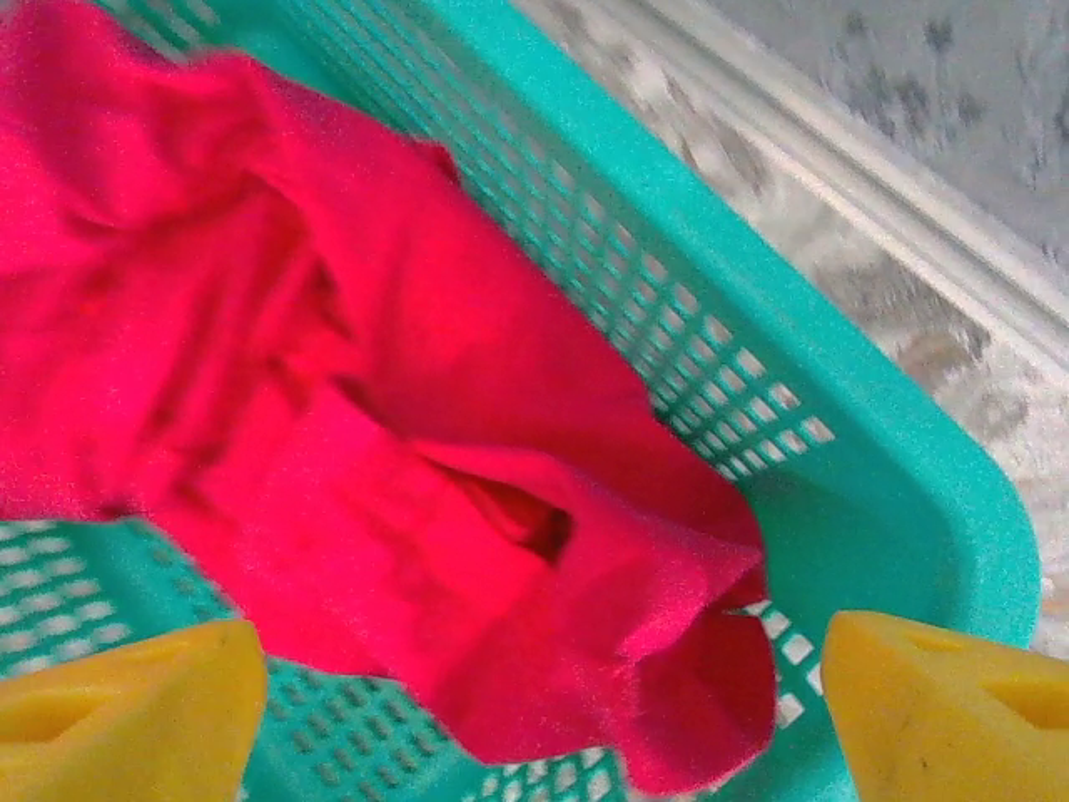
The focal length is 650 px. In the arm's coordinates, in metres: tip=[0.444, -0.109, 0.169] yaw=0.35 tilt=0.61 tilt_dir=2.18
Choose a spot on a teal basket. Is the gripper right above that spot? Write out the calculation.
Teal basket: pixel (835, 483)
Where the gripper would land: (577, 606)
Offset right in the image ≈ 0.058 m
Offset up in the image ≈ 0.024 m
Image right, in the arm's axes = (cos(yaw), sin(yaw)) = (cos(0.35), sin(0.35)) = (0.939, 0.343)
Image up, in the arm's axes = (-sin(yaw), cos(yaw)) = (-0.343, 0.939)
Move = offset right × image right + offset up × image up = 0.058 × (0.939, 0.343) + 0.024 × (-0.343, 0.939) = (0.046, 0.042) m
Goal = tip + move = (0.444, -0.109) + (0.046, 0.042) = (0.490, -0.067) m
Distance to move = √(0.046² + 0.042²) = 0.062 m
Lined up (within 0.02 m)? 0.062 ≥ 0.02, so no
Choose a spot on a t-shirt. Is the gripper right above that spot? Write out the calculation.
T-shirt: pixel (334, 401)
Where the gripper would land: (577, 606)
Offset right in the image ≈ -0.065 m
Offset up in the image ≈ 0.047 m
Image right, in the arm's axes = (cos(yaw), sin(yaw)) = (cos(0.35), sin(0.35)) = (0.939, 0.343)
Image up, in the arm's axes = (-sin(yaw), cos(yaw)) = (-0.343, 0.939)
Move = offset right × image right + offset up × image up = -0.065 × (0.939, 0.343) + 0.047 × (-0.343, 0.939) = (-0.077, 0.022) m
Goal = tip + move = (0.444, -0.109) + (-0.077, 0.022) = (0.367, -0.087) m
Distance to move = √((-0.077)² + 0.022²) = 0.080 m
Lined up (within 0.02 m)? 0.080 ≥ 0.02, so no
